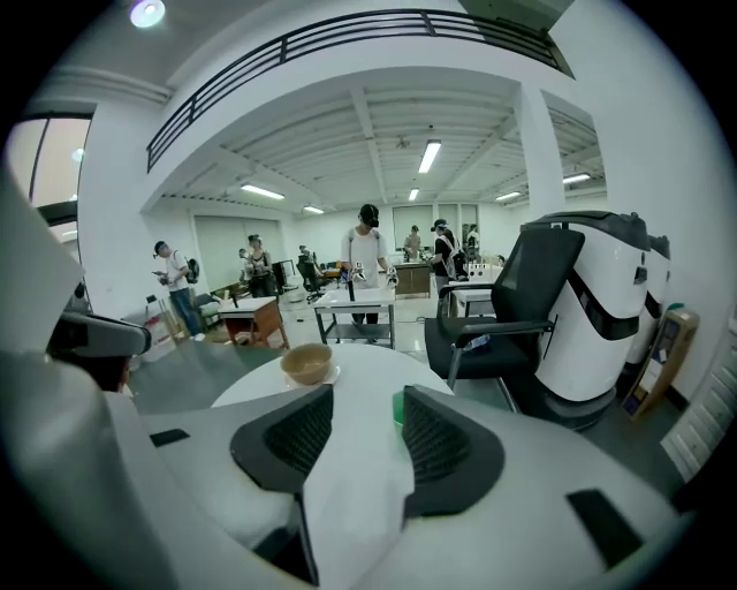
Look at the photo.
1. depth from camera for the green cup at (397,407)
About 18cm.
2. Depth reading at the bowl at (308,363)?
About 40cm.
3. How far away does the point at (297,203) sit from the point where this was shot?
About 471cm.
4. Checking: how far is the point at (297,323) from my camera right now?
About 304cm.
